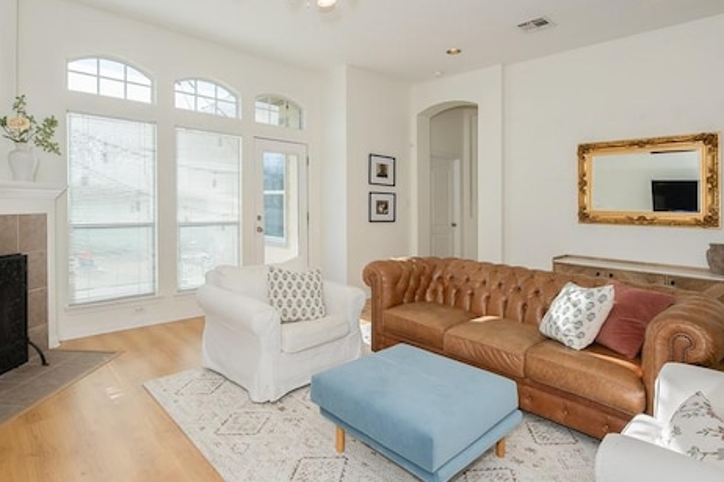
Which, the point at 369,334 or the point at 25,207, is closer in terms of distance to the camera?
the point at 25,207

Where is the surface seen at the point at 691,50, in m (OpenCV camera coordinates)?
(3.05, -1.77, 3.95)

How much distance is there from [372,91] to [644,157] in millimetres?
3175

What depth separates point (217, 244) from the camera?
483 centimetres

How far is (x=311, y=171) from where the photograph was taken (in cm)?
561

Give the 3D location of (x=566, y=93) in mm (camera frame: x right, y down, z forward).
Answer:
(2282, -1672, 4765)

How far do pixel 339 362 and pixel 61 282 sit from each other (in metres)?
2.60

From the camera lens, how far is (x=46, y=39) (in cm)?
345

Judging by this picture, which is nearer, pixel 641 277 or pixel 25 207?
pixel 25 207

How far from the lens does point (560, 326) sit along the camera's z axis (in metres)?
2.67

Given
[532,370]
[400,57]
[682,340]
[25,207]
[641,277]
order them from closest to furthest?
1. [682,340]
2. [532,370]
3. [25,207]
4. [641,277]
5. [400,57]

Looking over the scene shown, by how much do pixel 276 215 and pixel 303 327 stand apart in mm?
2654

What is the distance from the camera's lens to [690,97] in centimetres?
402

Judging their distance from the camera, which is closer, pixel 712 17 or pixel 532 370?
pixel 532 370

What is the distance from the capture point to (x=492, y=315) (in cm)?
336

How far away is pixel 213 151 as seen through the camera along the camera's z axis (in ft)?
15.4

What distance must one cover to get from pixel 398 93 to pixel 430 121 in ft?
2.56

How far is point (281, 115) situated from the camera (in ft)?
17.6

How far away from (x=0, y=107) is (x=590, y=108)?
5468 mm

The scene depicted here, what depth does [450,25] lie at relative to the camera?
13.1ft

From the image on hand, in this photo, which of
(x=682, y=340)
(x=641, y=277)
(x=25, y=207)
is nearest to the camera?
(x=682, y=340)

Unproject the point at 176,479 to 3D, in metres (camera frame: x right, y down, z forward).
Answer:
(-0.88, 1.12, 2.09)

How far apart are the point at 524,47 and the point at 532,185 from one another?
157cm
